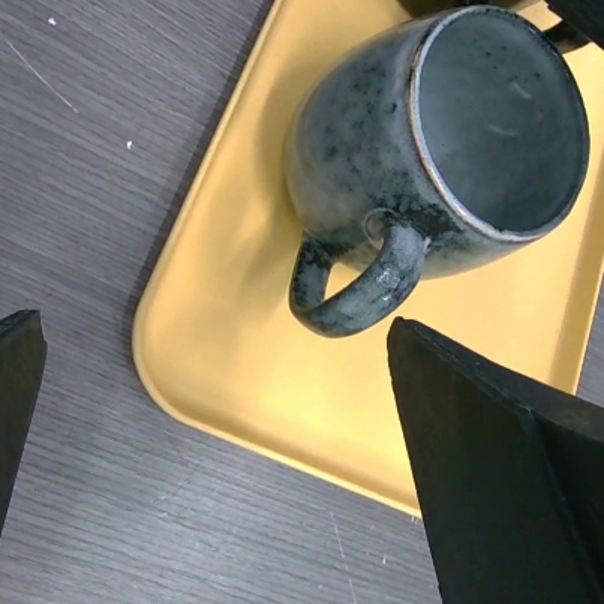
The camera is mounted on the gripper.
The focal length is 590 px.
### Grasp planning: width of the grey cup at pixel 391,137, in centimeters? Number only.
11

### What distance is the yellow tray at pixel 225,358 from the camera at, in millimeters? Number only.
238

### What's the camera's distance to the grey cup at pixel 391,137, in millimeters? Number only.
180

